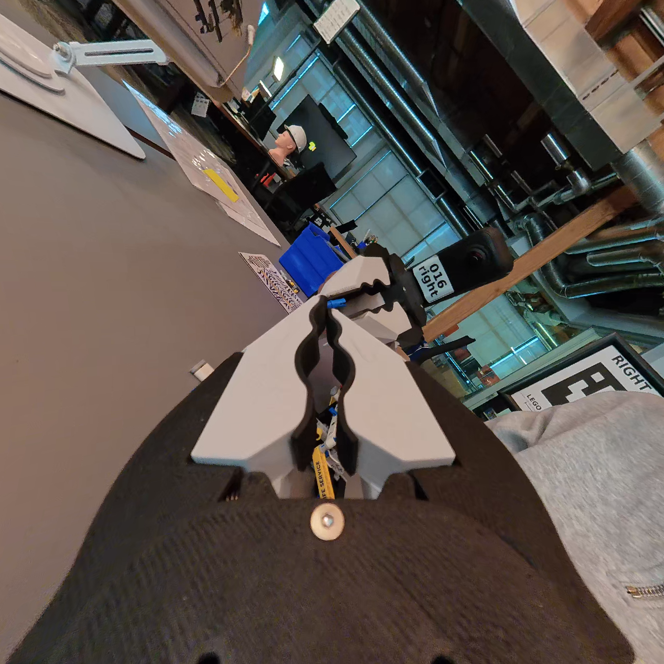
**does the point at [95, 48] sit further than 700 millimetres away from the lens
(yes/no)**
no

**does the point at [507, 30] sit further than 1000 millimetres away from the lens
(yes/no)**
yes

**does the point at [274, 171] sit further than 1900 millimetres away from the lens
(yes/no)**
yes

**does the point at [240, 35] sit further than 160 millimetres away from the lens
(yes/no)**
yes

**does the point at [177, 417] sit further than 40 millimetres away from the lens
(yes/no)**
yes

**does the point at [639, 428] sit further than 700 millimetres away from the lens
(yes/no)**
no

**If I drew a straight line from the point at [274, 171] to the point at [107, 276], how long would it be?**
~2822 millimetres

